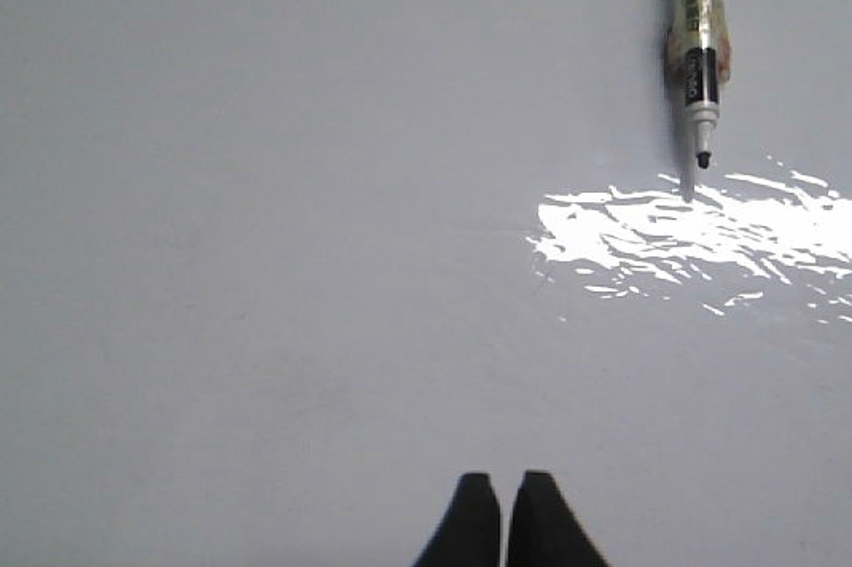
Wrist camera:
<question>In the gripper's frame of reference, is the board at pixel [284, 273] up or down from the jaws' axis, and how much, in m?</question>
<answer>0.030 meters down</answer>
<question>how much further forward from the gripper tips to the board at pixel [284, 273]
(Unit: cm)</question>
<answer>21.3 centimeters</answer>
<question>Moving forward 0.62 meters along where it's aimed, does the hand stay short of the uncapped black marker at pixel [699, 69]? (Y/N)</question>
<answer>N</answer>
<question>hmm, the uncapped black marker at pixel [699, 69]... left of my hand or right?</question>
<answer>Right</answer>
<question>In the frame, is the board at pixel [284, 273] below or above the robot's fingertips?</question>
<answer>Above</answer>
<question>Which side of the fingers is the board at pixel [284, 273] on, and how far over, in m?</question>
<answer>0.088 meters left</answer>
